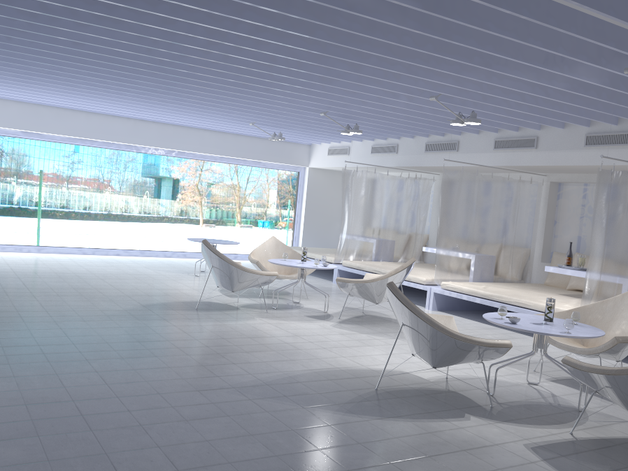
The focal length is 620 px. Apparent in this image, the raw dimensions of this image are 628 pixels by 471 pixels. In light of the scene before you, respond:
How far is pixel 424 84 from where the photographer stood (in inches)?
239

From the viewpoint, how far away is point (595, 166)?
754 centimetres

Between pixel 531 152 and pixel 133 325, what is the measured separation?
18.1ft

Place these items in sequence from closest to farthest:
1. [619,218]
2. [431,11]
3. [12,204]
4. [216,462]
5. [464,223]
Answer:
[216,462] → [431,11] → [619,218] → [464,223] → [12,204]

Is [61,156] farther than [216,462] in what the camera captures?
Yes

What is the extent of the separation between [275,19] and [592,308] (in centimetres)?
360

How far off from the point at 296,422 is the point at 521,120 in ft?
18.7

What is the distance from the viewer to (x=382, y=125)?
8911mm

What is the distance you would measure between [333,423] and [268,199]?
11.1m

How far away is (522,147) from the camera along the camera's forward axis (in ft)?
27.1

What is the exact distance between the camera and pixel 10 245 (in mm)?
10120

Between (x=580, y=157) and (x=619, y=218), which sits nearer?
(x=619, y=218)

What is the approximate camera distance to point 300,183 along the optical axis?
1292cm

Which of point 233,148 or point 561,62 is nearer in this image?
point 561,62

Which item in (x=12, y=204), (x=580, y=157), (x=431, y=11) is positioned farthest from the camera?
(x=12, y=204)

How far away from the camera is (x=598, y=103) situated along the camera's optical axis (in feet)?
21.0

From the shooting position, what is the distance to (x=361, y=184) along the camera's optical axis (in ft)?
33.2

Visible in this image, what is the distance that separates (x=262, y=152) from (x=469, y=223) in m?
5.16

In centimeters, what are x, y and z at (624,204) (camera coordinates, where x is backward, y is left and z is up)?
(-639, -316, 32)

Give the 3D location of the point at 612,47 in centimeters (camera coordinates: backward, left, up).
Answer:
(-416, -198, 125)

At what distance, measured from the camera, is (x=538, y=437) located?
3654 mm

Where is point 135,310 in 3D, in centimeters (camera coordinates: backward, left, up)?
(-625, 181, -76)

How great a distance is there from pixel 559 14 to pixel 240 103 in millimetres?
4905
